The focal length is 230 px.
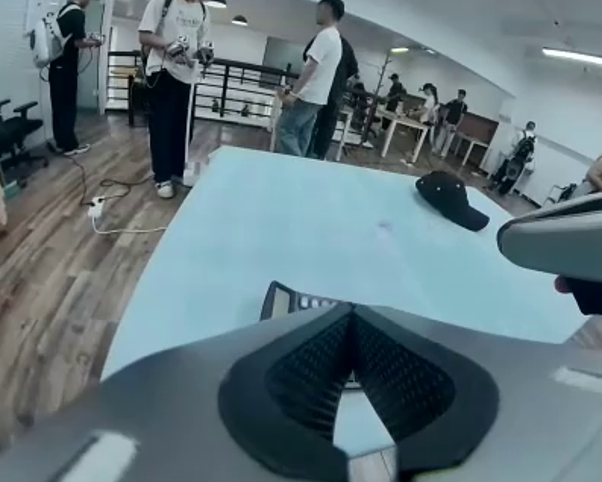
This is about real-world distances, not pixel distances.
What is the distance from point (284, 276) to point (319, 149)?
97.90 inches

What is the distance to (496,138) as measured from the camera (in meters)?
3.97

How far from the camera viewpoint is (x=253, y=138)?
3060 millimetres

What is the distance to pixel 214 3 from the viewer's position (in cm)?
305.2

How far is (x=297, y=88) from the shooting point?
1569mm

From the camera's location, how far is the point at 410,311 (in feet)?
1.12

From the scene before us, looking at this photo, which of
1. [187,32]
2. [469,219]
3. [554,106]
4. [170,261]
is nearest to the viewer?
[170,261]

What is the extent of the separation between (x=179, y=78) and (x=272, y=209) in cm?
143.9

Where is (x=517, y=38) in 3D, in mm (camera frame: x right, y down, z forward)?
(4191, -3941, 2103)

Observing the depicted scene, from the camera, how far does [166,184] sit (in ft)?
5.60

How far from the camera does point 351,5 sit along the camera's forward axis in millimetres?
2304

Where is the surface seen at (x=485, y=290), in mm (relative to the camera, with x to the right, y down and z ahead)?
(379, 123, 390)

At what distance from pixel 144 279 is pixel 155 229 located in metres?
1.34

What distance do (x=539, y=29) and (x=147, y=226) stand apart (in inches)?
245.95

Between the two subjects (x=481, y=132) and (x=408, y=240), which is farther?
(x=481, y=132)

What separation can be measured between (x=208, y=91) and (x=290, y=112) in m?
3.14

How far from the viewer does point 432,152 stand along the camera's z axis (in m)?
4.62

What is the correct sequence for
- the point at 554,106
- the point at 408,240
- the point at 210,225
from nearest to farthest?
the point at 210,225 < the point at 408,240 < the point at 554,106

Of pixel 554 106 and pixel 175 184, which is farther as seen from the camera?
pixel 554 106

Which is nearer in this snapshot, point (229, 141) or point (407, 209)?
point (407, 209)

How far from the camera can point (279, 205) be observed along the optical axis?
1.728ft

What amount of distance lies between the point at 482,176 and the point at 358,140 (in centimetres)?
328.7

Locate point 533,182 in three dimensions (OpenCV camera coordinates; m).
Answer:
(5.090, -1.083, 3.354)
